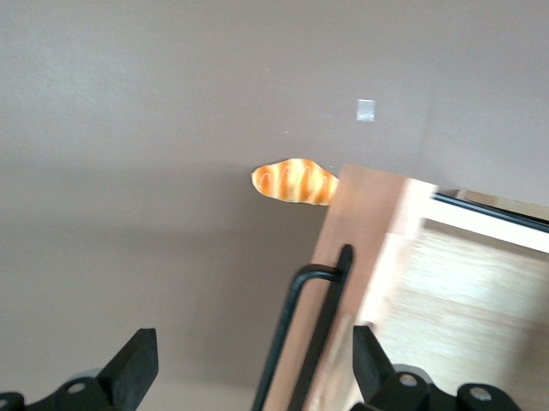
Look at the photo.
Q1. What's the approach-axis offset to the handle at (286, 319) from the fingertips?
[A] 3.6 centimetres [B] 16.3 centimetres [C] 7.7 centimetres
A1. [C]

Q2. What's the left-right separation from the fingertips to the handle at (286, 319) (centimetres)?
A2. right by 2.0 centimetres

Q3. What is the vertical displacement of the handle at (286, 319) from the gripper axis in the gripper frame?
[A] down by 4.2 centimetres [B] up by 4.2 centimetres
A3. [A]

